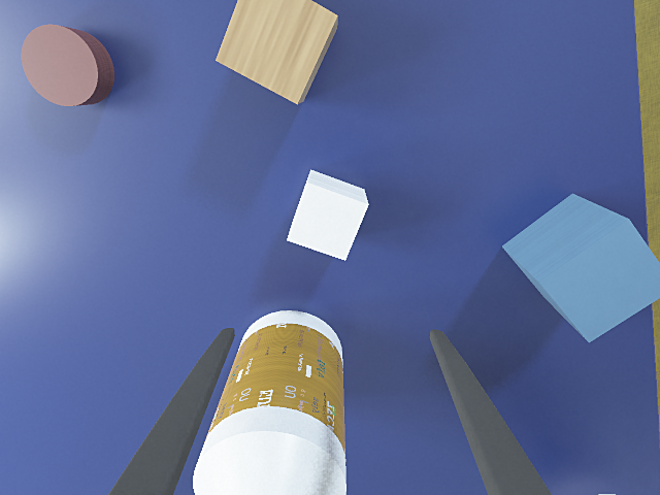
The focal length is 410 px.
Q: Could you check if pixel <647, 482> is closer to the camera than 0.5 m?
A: Yes
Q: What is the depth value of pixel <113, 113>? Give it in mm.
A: Depth: 218 mm.
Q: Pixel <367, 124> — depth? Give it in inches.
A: Roughly 8.6 in from the viewpoint.
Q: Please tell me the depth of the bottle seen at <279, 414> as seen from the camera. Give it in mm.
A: Looks like 179 mm.
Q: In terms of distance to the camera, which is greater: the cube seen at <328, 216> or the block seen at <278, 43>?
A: That's the cube.
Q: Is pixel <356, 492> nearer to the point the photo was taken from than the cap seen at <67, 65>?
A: No
